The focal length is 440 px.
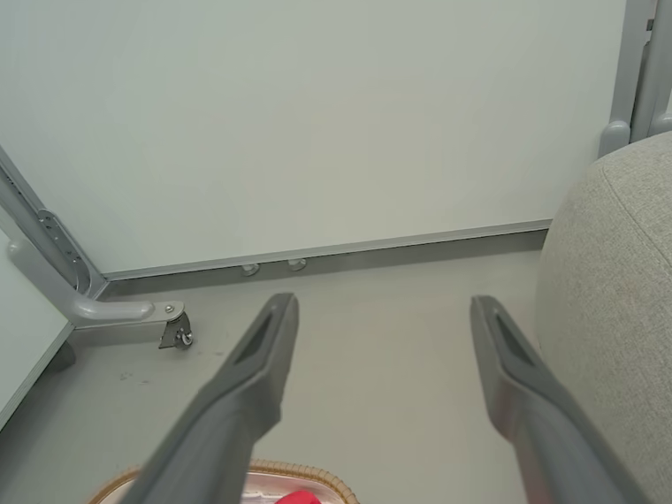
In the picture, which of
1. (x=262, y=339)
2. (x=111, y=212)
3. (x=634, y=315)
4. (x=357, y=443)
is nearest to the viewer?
(x=262, y=339)

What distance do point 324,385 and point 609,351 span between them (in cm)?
44.6

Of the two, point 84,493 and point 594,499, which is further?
point 84,493

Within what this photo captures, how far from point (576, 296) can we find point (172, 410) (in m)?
0.610

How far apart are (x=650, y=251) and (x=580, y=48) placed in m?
0.397

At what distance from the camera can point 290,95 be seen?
0.643m

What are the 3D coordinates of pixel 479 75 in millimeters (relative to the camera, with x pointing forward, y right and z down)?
(591, 197, -241)

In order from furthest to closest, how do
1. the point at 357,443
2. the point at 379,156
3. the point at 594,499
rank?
1. the point at 379,156
2. the point at 357,443
3. the point at 594,499

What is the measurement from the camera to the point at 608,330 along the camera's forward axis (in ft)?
0.958

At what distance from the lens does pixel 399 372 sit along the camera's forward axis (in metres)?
0.642

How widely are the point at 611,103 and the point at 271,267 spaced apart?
67.0 centimetres

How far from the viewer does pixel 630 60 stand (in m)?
0.554

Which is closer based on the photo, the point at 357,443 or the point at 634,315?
the point at 634,315

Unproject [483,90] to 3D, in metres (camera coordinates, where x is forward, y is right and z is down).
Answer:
(0.603, 0.206, -0.225)

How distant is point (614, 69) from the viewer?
56.3 cm

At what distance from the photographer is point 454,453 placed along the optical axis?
0.524m

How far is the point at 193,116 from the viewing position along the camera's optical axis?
2.227 ft

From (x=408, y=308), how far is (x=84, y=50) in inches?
24.31

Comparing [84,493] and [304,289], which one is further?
[304,289]

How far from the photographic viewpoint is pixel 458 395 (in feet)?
1.918

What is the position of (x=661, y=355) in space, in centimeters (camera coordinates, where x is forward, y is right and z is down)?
(24.1, 19.4, 6.1)

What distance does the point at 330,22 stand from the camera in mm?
576
